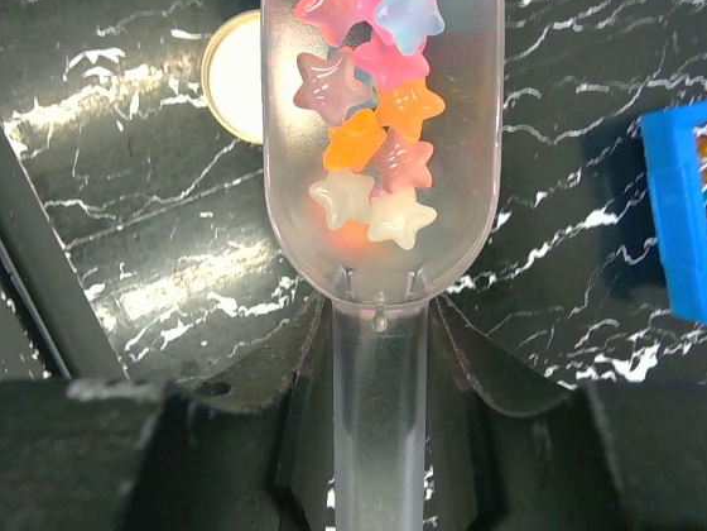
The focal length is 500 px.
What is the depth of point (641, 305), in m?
0.395
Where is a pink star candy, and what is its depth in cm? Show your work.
Location: (400, 161)
Edge pixels: (371, 159), (427, 162)
Span in the image = √((427 − 371)² + (162 − 159)²) = 56 px
True span ≈ 1.3 cm
Depth = focal length × true span ÷ span in the image = 500 × 1.3 ÷ 56 = 11.6 cm
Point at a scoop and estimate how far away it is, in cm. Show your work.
Location: (380, 285)
Edge pixels: (274, 227), (489, 227)
Span in the image = 489 − 274 = 215 px
True span ≈ 5.4 cm
Depth = focal length × true span ÷ span in the image = 500 × 5.4 ÷ 215 = 12.6 cm
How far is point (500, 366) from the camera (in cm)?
8.6
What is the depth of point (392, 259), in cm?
12.2
